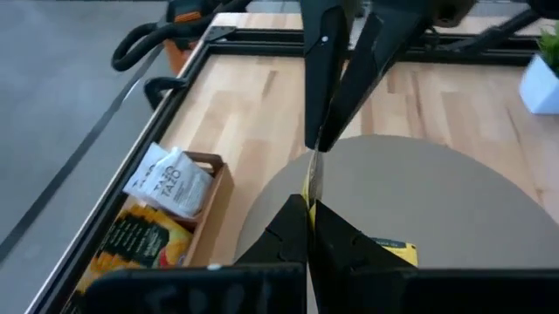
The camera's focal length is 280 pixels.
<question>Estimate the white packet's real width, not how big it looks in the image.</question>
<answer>0.067 m or so.</answer>
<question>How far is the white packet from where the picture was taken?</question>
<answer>Its depth is about 0.318 m.</answer>
